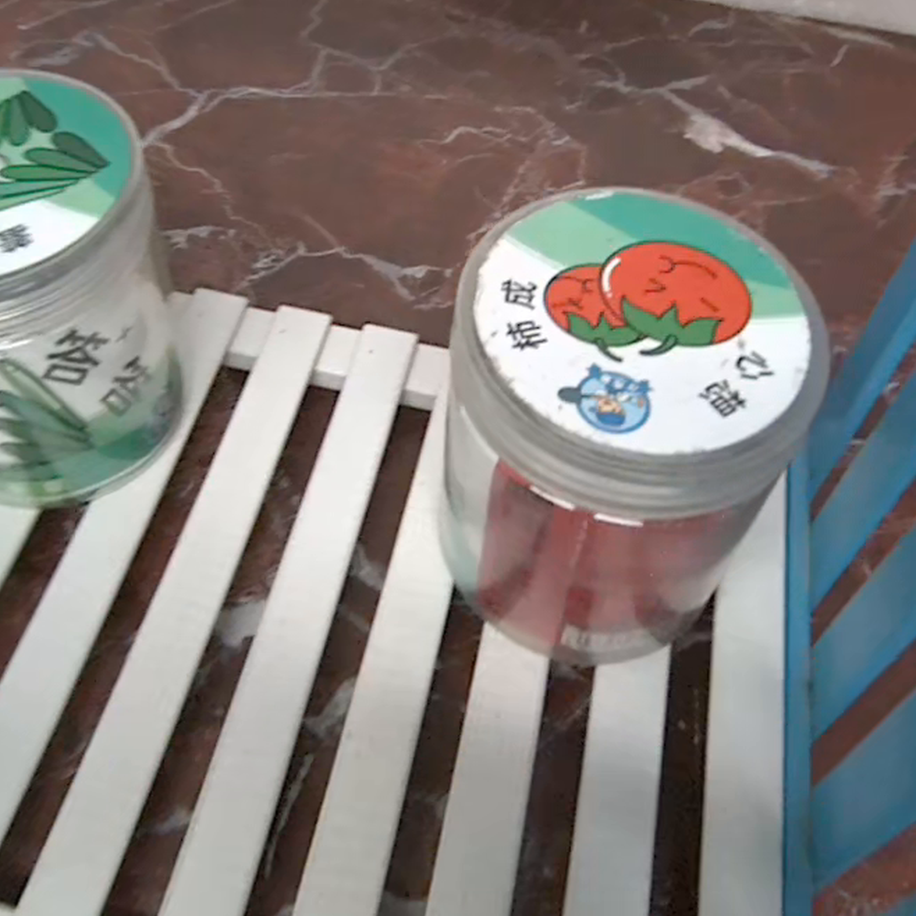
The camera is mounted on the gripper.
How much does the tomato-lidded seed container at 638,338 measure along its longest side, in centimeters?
11.3
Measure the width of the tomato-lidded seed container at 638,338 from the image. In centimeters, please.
7.3
